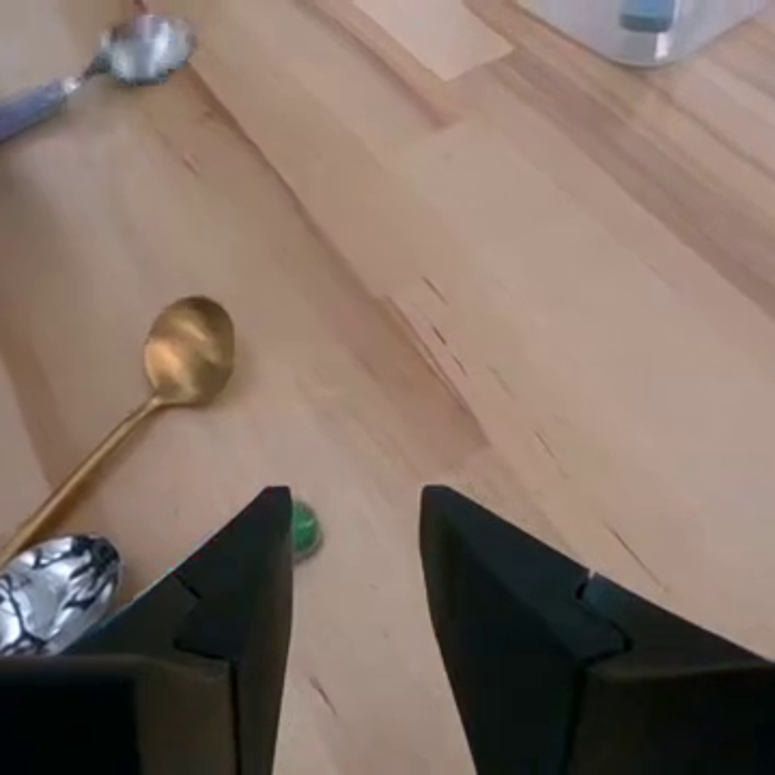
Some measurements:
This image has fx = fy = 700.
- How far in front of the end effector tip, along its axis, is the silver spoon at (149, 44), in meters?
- Something like 0.298 m.
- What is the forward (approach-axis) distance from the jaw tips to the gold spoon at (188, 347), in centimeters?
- 14.2 cm.
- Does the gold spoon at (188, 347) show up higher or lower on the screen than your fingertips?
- In the frame, the gold spoon at (188, 347) appears higher than the fingertips.
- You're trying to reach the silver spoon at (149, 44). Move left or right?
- That's left.
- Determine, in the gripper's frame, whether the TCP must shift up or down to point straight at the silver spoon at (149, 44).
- Go up.
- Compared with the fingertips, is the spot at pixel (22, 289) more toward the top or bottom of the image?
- The spot at pixel (22, 289) is closer to the top edge than the fingertips.
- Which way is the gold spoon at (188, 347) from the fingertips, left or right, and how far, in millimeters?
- Maybe 51 mm left.
